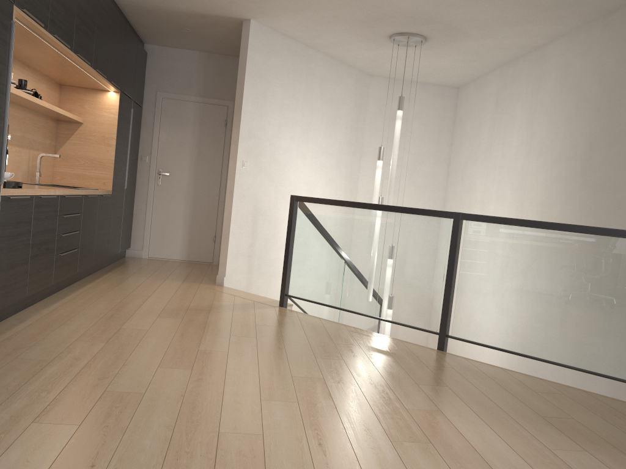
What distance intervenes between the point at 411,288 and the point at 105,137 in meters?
3.61

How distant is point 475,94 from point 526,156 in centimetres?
170

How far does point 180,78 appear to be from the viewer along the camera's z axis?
6.89 m

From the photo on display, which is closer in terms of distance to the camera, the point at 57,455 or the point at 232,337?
the point at 57,455

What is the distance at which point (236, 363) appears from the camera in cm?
311

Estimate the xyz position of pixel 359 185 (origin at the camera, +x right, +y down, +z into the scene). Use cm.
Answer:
(62, -65, 728)

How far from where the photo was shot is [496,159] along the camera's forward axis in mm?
5994

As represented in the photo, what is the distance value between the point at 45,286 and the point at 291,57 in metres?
3.49

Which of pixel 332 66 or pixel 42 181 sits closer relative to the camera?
pixel 42 181

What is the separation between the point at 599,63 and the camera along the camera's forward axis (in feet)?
14.3

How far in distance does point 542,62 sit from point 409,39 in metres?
1.30

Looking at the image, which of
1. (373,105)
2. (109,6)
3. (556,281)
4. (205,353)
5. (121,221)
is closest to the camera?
(205,353)

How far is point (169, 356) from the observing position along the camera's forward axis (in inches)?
122

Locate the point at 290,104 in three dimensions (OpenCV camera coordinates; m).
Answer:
(-0.25, -1.45, 6.01)

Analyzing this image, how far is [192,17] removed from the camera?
554 centimetres

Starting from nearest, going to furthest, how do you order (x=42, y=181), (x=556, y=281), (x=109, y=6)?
(x=556, y=281)
(x=109, y=6)
(x=42, y=181)

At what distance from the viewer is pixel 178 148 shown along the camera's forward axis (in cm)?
695

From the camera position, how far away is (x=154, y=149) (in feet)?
22.7

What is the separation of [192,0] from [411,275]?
3240 millimetres

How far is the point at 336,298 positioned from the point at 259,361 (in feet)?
4.64

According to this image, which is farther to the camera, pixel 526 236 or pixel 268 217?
pixel 268 217

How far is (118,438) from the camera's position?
2.05 m

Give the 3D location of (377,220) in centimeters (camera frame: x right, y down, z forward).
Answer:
(51, -11, 427)
